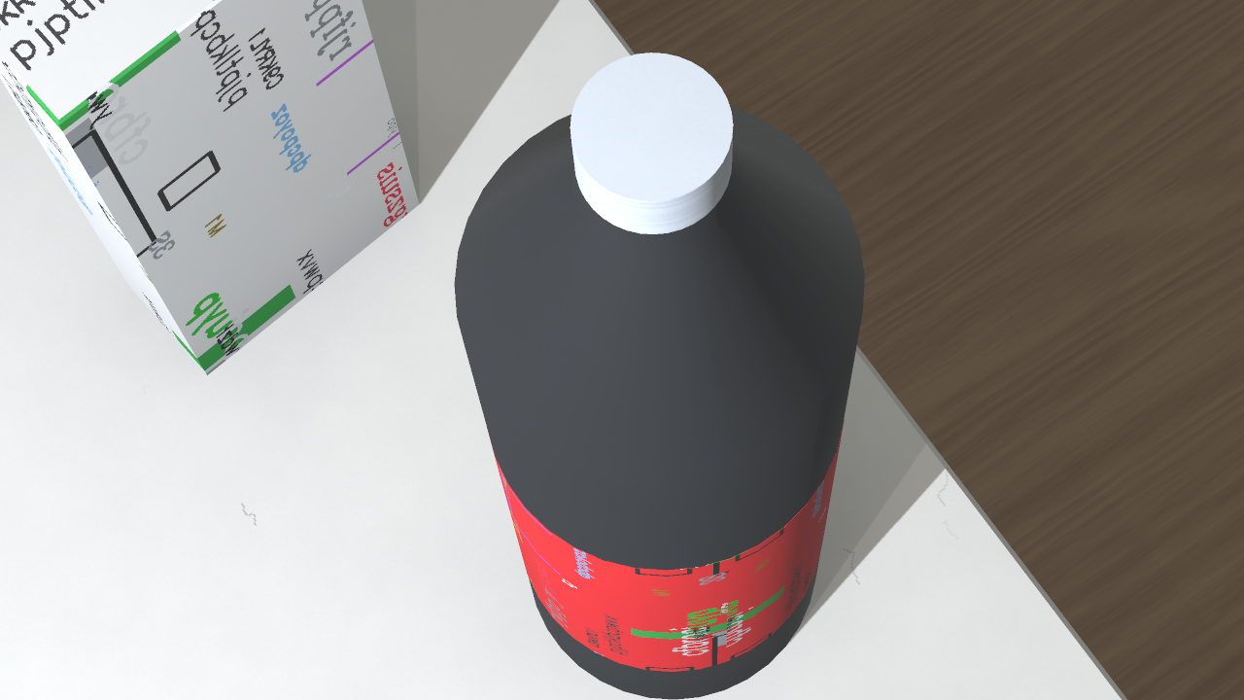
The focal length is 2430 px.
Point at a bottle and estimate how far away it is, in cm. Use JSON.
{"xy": [664, 373], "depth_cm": 48.7}
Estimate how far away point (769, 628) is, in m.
0.68
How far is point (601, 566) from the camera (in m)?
0.59
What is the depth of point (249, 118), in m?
0.66
